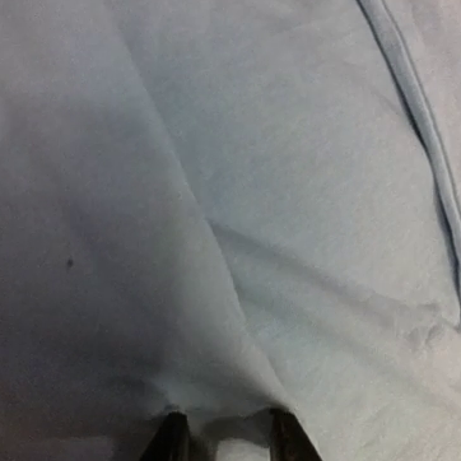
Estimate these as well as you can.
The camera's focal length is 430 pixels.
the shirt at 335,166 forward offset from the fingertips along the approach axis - 4.8 centimeters
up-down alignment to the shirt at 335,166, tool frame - 4.8 centimeters up
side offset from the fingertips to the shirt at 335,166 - 2.9 centimeters to the right
